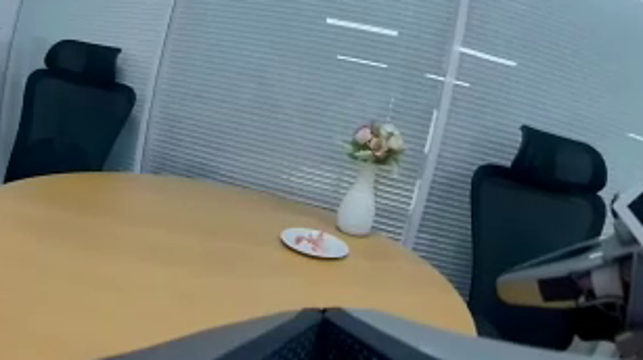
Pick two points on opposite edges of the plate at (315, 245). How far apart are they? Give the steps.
Actual size ~ 15.8 cm
Opposite edges: (279, 235), (348, 252)
Size in the image = sqrt((348 - 279)**2 + (252 - 235)**2) = 71 px
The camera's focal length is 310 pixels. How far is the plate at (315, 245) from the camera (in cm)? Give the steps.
Distance = focal length * actual size / size in the image = 310 * 15.8 / 71 = 69.0 cm
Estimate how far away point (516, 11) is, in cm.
96.6
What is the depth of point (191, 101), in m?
1.172
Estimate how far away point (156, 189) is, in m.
0.827
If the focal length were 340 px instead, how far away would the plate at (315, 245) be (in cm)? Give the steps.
Distance = focal length * actual size / size in the image = 340 * 15.8 / 71 = 75.7 cm
